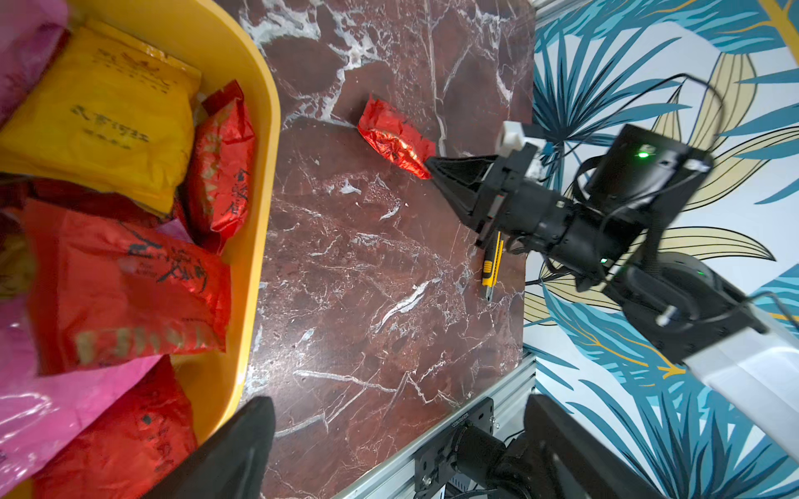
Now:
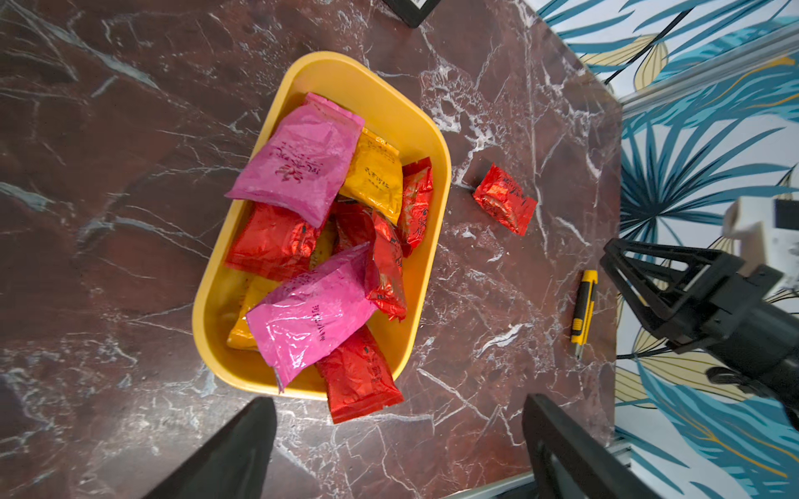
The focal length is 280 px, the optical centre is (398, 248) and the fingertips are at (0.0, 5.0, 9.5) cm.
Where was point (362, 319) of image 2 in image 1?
[131, 378]
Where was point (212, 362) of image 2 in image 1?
out of view
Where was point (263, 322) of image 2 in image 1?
out of view
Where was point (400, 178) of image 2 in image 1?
[184, 120]
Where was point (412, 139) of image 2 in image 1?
[210, 48]
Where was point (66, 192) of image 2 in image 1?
out of view
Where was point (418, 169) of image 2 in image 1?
[224, 102]
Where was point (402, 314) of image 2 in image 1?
[208, 347]
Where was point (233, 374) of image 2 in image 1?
out of view
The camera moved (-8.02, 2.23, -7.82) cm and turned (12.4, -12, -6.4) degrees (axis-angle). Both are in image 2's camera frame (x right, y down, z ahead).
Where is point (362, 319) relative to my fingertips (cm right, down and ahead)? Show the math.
Match in image 1: (131, 378)
Lens distortion: small
Without the rotation = (131, 378) rotated by (-12.4, 12, 6.4) degrees = (190, 403)
Shift in x = 190 - 362 = -172 px
Pixels from centre = 190 - 398 = -208 px
Depth = (focal length * move right - pixels from centre * move ahead) / shift = (280 * (-8.02) - (-208) * (-7.82)) / (-172) = (-2245.6 - 1626.56) / (-172) = -3872.16 / (-172) = 22.5 cm
Right of the camera ≈ -2.9 cm
Down from the camera ≈ 5.4 cm
From the fingertips = (right, down, depth) - fingertips = (-2.9, 5.4, 22.5) - (0.0, 5.0, 9.5) = (-2.9, 0.4, 13.0) cm
If I closed now, would that point be between the fingertips? no
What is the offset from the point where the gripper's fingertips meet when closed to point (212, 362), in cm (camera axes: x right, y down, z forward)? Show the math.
Match in image 1: out of view, so can't triangulate
Depth ≈ 16.9 cm
Right of the camera ≈ -11.3 cm
Down from the camera ≈ 6.4 cm
From the fingertips = (right, down, depth) - fingertips = (-11.3, 6.4, 16.9) - (0.0, 5.0, 9.5) = (-11.3, 1.4, 7.4) cm
If I closed now, would that point be between the fingertips? no
